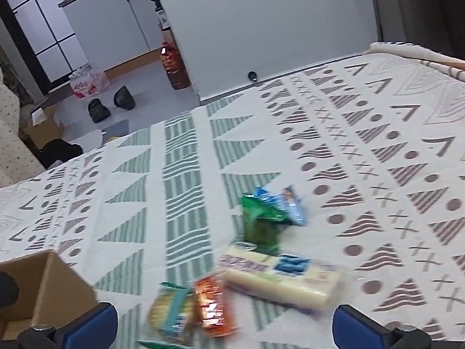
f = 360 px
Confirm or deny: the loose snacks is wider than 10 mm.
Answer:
yep
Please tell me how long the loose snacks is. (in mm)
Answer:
54 mm
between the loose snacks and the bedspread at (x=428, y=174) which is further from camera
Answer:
the bedspread
